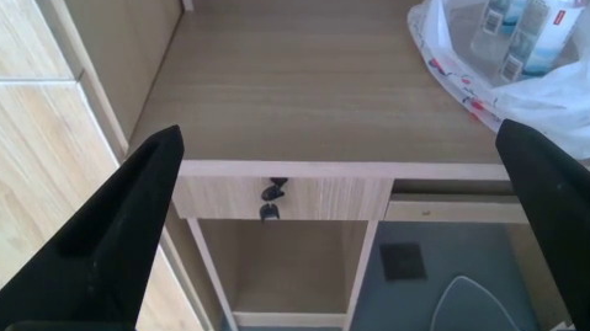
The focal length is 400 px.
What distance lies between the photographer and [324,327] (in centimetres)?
101.5

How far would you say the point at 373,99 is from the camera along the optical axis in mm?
526

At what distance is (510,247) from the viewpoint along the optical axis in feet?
3.760

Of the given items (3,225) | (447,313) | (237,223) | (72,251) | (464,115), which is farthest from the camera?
(447,313)

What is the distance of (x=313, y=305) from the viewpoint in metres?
0.932

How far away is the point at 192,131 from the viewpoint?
19.14 inches

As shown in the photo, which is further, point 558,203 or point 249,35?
point 249,35

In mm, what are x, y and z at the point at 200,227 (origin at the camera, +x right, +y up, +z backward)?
(-147, -96, -628)

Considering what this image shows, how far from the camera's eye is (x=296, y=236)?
1.023 m

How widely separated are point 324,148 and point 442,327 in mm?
778

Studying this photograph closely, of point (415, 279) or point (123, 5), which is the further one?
point (415, 279)

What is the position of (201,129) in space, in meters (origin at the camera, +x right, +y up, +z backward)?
(-0.113, 0.043, -0.488)

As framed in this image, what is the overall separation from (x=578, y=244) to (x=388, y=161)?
0.373 metres

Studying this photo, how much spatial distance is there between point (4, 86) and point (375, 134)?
38.9 centimetres

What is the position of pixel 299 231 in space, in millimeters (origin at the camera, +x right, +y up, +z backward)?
(12, -171, -1035)

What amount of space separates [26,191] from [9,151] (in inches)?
3.02

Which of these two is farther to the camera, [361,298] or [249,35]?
[361,298]

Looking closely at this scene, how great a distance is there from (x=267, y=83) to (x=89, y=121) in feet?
0.743

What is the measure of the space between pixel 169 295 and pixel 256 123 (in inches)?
16.96

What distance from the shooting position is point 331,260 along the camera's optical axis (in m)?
0.991

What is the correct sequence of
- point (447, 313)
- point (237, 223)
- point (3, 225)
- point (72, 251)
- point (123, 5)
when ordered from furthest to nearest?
point (447, 313) → point (237, 223) → point (3, 225) → point (123, 5) → point (72, 251)

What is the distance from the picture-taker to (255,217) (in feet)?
1.872

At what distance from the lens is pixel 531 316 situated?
104.0 centimetres
